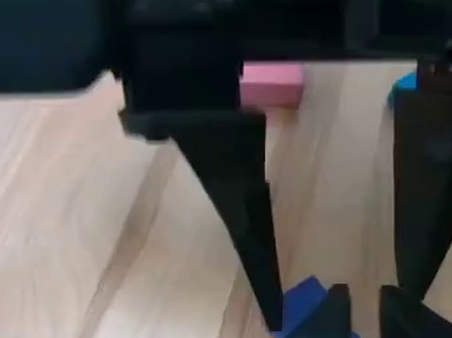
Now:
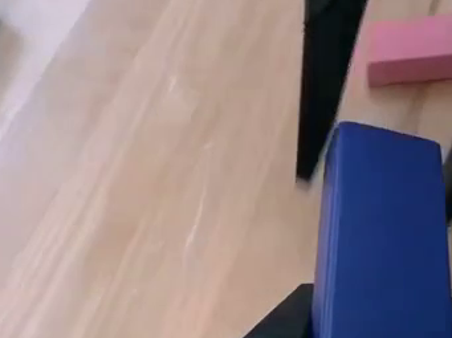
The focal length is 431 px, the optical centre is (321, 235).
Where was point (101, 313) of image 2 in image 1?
out of view
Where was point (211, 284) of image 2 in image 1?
out of view
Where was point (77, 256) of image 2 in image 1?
out of view
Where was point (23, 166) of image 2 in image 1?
out of view
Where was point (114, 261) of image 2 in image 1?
out of view
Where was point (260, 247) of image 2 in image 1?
out of view
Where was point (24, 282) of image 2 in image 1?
out of view
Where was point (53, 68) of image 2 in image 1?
out of view
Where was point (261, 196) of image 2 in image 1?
out of view
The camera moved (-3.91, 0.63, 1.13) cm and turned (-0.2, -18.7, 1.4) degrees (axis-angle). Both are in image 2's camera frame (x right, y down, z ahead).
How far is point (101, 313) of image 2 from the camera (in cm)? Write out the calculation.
In image 1: out of view, so can't triangulate
Estimated depth ~ 16.9 cm
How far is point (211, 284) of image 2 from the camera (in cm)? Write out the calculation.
In image 1: out of view, so can't triangulate
Estimated depth ~ 16.8 cm
